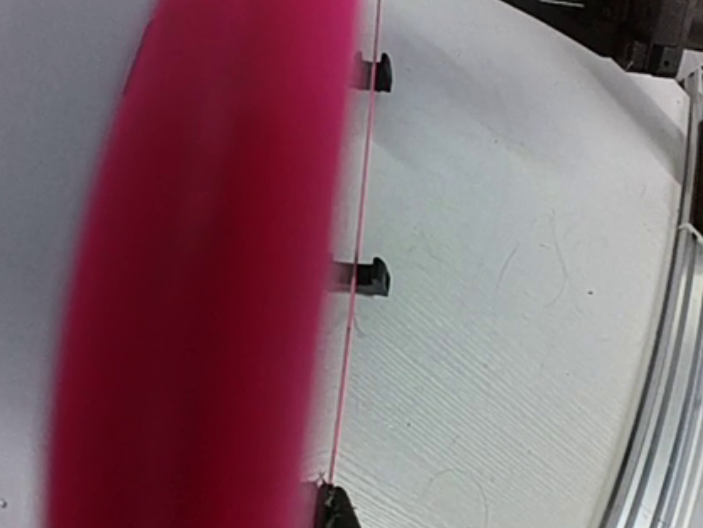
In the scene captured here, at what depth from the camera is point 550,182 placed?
456mm

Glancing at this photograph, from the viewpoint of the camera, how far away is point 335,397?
1.038 ft

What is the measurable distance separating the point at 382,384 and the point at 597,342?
196 mm

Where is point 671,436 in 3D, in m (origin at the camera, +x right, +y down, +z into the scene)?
(0.265, 0.145, 0.412)

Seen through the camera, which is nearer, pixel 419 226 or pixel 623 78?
pixel 419 226

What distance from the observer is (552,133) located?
48.1 cm

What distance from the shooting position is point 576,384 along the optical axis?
39.6 cm

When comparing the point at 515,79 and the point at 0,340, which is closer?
the point at 0,340

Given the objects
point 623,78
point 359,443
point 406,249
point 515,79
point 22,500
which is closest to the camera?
point 22,500

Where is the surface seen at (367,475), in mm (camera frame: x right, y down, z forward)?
(10, 119, 308)

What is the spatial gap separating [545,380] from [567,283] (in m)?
0.08

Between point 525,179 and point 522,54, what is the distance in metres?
0.15

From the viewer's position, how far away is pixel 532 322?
39.6 cm

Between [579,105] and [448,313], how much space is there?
0.29 m

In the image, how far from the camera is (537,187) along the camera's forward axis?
1.464 ft

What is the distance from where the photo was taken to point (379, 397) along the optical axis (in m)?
0.33

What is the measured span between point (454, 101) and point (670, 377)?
0.968ft

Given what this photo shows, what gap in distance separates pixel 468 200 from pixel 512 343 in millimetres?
107

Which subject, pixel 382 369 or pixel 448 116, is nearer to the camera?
pixel 382 369

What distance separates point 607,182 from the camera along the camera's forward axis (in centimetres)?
49.6

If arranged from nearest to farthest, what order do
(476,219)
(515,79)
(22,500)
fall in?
(22,500)
(476,219)
(515,79)

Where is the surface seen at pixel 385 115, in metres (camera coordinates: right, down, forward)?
(0.026, -0.106, 0.402)

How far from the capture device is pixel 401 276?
36.1cm
